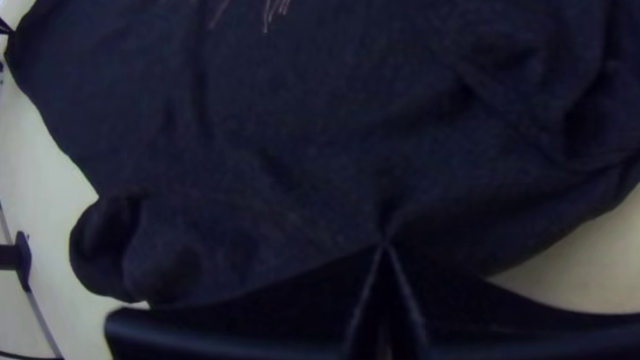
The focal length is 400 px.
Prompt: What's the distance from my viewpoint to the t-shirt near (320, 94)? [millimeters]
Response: The camera is 188 millimeters from the t-shirt near (320, 94).

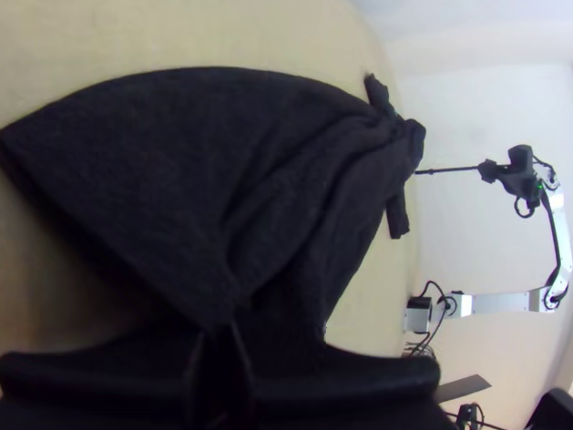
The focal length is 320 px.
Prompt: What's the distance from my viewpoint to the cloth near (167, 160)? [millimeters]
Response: The camera is 109 millimeters from the cloth near (167, 160).

